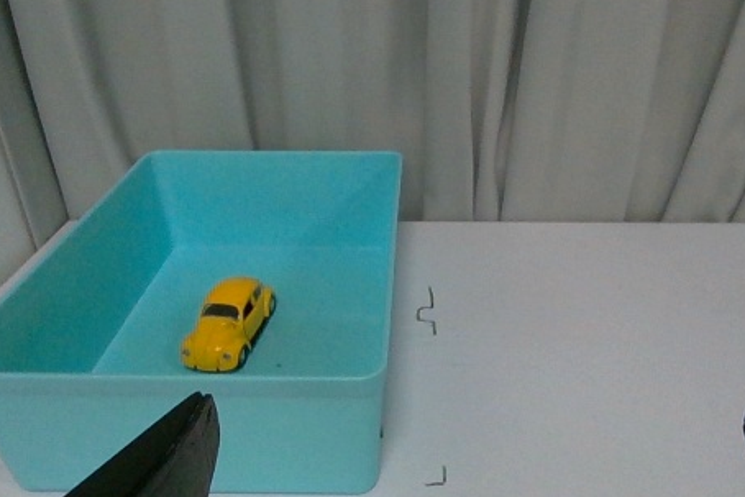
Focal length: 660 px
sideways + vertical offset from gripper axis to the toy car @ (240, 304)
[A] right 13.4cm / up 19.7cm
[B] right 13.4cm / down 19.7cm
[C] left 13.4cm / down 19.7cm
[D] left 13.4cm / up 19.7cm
C
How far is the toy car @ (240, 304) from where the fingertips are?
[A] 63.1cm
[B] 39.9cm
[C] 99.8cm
B
